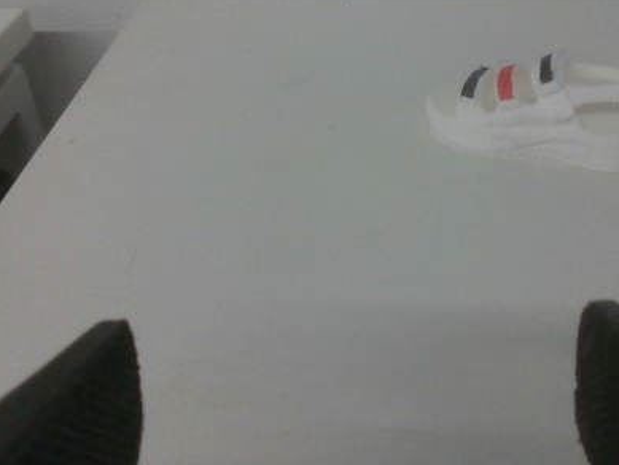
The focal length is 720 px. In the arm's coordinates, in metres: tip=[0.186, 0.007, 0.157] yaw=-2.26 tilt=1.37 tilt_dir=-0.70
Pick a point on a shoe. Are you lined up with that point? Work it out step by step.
Shoe: pixel (543, 115)
Where the gripper would land if lowered vertically: below the image
Offset right in the image: about 0.114 m
Offset up in the image: about 0.280 m
Image right, in the arm's axes = (cos(yaw), sin(yaw)) = (cos(-2.26), sin(-2.26)) = (-0.636, -0.772)
Image up, in the arm's axes = (-sin(yaw), cos(yaw)) = (0.772, -0.636)
Move = offset right * image right + offset up * image up = 0.114 * (-0.636, -0.772) + 0.280 * (0.772, -0.636) = (0.144, -0.266) m
Goal = tip + move = (0.186, 0.007) + (0.144, -0.266) = (0.330, -0.259) m
Length of the move = sqrt(0.144^2 + (-0.266)^2) = 0.302 m
Lined up (within 0.02 m)? 0.302 >= 0.02, so no
